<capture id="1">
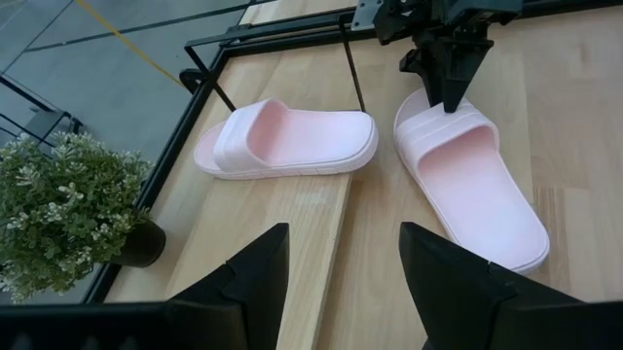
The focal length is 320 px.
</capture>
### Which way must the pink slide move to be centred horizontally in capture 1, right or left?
Left

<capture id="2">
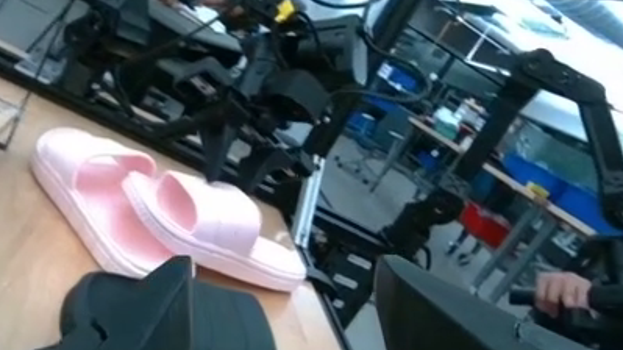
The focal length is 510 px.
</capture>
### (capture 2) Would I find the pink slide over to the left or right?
Left

